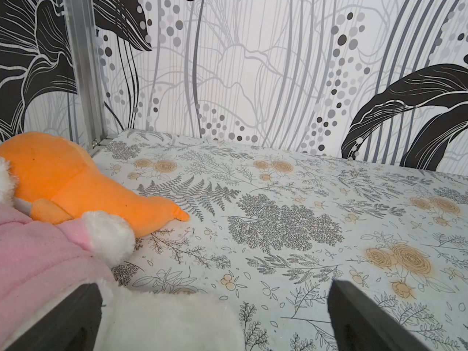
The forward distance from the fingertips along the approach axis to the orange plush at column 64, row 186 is 148 millimetres.
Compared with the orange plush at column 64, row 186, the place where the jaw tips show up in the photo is lower.
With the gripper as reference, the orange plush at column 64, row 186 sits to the left.
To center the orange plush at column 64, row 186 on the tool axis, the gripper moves 150 millimetres to the left and 55 millimetres down.
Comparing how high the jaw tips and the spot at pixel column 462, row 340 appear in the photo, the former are higher.
